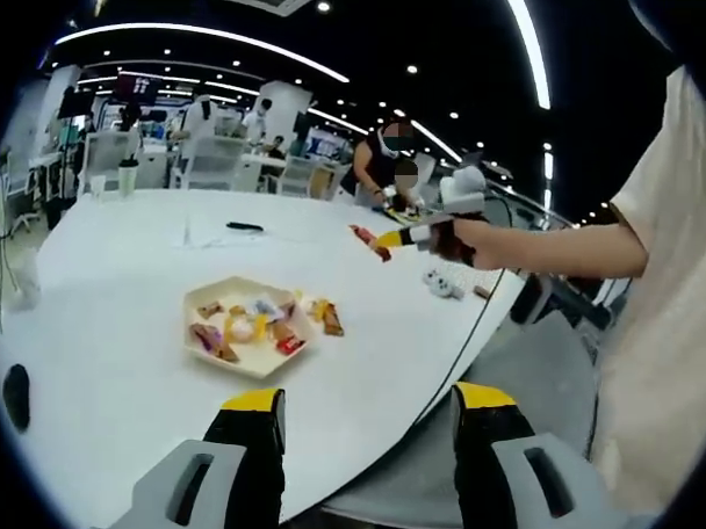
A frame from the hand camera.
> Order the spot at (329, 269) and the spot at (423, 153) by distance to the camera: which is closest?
the spot at (329, 269)
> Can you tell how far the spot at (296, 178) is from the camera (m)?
3.05 meters
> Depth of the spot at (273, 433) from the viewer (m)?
0.07 meters
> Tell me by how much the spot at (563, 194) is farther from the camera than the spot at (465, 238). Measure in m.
3.38 meters
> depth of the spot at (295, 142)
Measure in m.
3.74 meters
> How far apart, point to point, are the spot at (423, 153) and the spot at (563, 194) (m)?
3.36 meters
